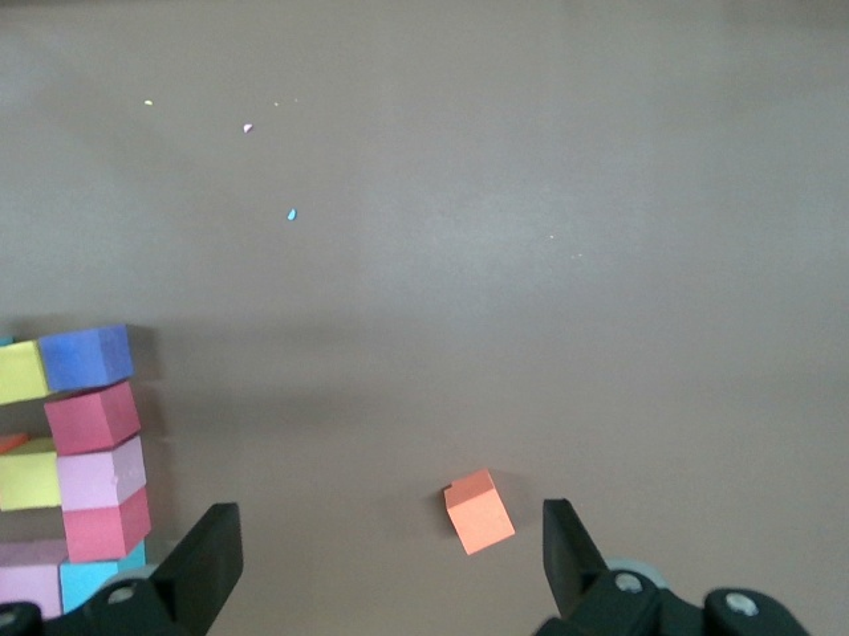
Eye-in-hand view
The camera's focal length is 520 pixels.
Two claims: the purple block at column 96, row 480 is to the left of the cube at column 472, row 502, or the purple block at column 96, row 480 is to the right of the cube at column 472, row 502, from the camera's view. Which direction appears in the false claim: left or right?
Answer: Right
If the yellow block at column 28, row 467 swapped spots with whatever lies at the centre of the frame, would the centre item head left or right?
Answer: Left
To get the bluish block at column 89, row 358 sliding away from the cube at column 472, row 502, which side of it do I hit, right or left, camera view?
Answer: Right
